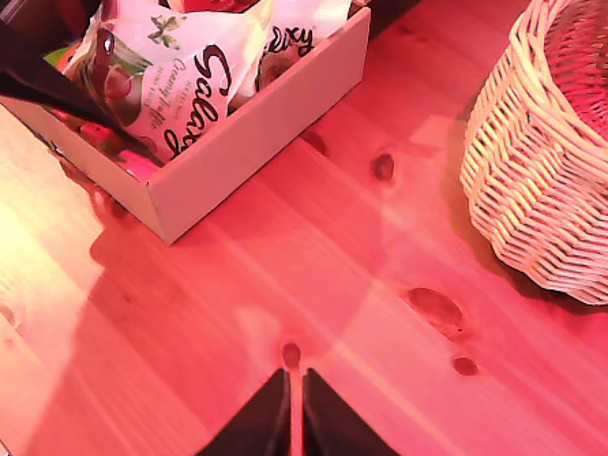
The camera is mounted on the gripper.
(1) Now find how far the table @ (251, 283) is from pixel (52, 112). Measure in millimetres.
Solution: About 160 mm, straight-line.
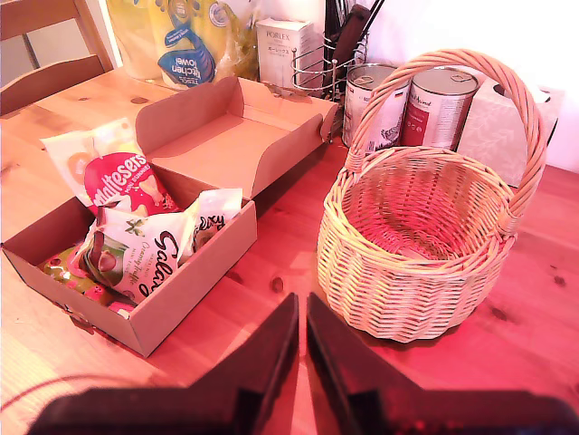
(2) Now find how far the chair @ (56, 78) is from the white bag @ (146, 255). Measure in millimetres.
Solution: About 725 mm, straight-line.
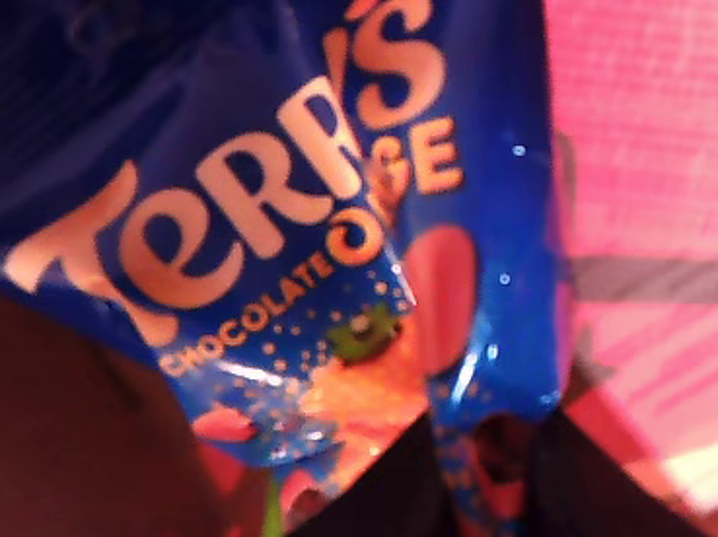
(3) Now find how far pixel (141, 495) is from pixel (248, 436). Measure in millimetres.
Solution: About 73 mm, straight-line.
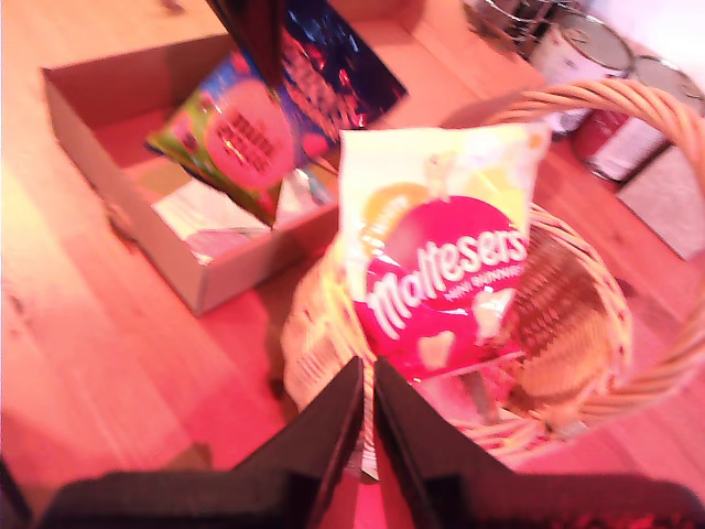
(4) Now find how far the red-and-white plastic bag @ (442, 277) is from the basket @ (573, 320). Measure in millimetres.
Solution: About 164 mm, straight-line.
